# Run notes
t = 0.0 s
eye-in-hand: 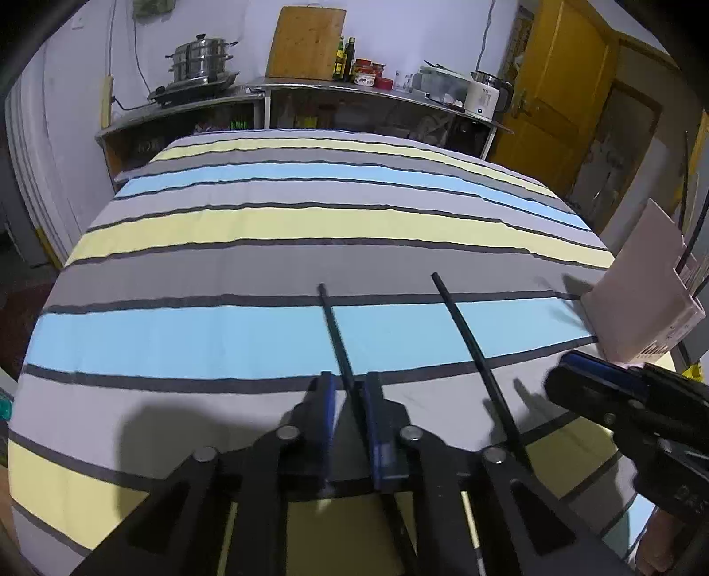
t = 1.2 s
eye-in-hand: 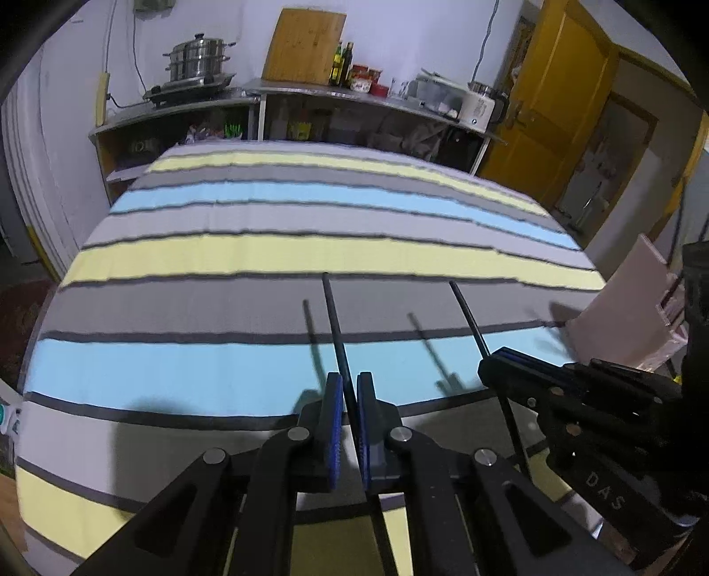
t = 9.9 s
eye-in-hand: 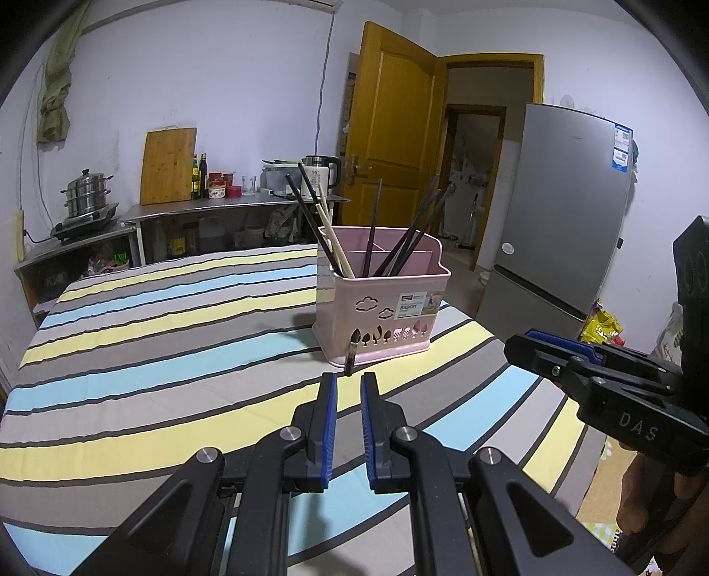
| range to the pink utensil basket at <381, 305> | 29.1 centimetres |
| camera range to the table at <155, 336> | 29.9 centimetres |
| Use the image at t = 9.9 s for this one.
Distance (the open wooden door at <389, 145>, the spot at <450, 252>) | 224.7 centimetres |
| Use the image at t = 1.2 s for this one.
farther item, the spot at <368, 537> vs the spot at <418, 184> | The spot at <418, 184> |
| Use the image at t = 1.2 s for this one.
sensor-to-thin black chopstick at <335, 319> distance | 16.9 centimetres |
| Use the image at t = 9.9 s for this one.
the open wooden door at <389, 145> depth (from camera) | 151.1 centimetres |
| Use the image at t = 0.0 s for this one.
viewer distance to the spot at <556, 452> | 11.3 centimetres |
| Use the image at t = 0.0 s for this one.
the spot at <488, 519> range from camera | 4.7 centimetres |
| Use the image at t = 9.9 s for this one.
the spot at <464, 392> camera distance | 28.8 centimetres |
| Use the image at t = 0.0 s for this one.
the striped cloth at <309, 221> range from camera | 20.3 centimetres |
